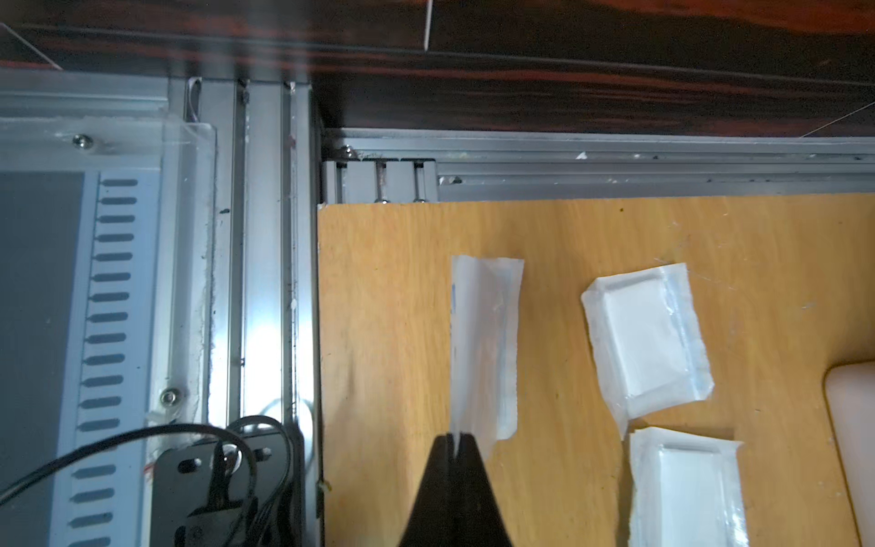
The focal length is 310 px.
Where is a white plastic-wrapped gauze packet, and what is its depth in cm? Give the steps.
Location: (645, 337)
Endpoints: (595, 361), (700, 336)
Span in the image = sqrt((700 - 595)**2 + (361 - 336)**2) = 108 px
Physical span ~ 8.7 cm
Depth = focal length * physical span / span in the image = 310 * 8.7 / 108 = 25.0 cm
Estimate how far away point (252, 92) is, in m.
0.22
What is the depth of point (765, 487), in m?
0.24
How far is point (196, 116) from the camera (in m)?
0.21
